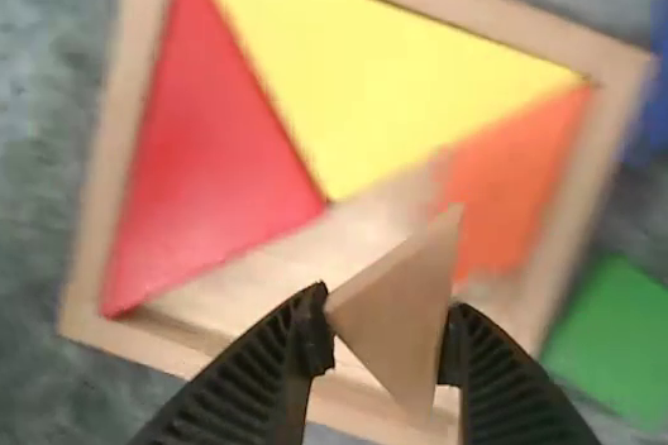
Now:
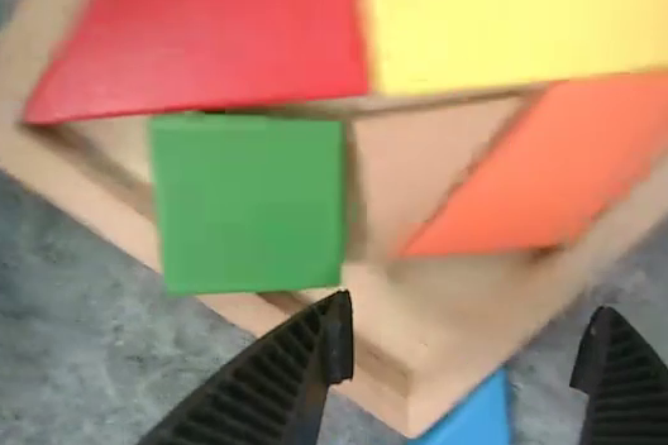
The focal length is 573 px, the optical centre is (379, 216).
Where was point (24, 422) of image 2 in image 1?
out of view
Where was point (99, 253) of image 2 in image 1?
[180, 390]
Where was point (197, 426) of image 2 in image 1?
on the gripper
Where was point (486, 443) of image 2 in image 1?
out of view
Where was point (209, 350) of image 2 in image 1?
hidden
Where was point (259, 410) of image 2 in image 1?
on the gripper
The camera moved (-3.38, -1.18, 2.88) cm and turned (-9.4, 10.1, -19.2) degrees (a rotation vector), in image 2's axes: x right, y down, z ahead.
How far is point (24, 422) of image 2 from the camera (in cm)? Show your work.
In image 1: out of view, so can't triangulate
Depth by eye ≈ 16.2 cm
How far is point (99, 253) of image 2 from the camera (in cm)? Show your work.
In image 1: (180, 390)
Lens distortion: small
With the camera's turn undone = (180, 390) rotated by (9.4, -10.1, 19.2) degrees = (32, 208)
Shift in x = 32 − 99 = -67 px
Pixels from centre = 32 − 379 = -347 px
Depth = (focal length × move right − pixels from centre × move ahead) / shift = (573 × (-3.38) − (-347) × 2.88) / (-67) = (-1936.74 − (-999.36)) / (-67) = -937.38 / (-67) = 14.0 cm
